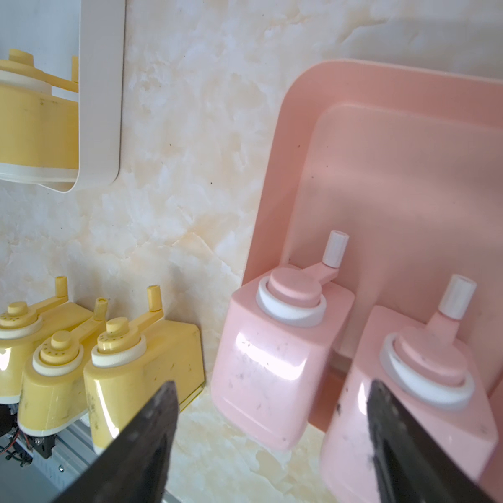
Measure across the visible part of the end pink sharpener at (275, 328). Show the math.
Real size ≈ 5.0 cm
Edge pixels: (228, 310), (330, 349)
Size in pixels = sqrt((330 - 228)^2 + (349 - 310)^2) = 109 px
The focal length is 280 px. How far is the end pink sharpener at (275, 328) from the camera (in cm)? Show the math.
Distance = focal length * real size / size in pixels = 280 * 5.0 / 109 = 12.8 cm
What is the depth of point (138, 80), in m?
0.243
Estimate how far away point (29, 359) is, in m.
0.239
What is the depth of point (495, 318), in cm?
15.4
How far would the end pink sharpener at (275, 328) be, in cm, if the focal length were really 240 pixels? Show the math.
Distance = focal length * real size / size in pixels = 240 * 5.0 / 109 = 11.0 cm
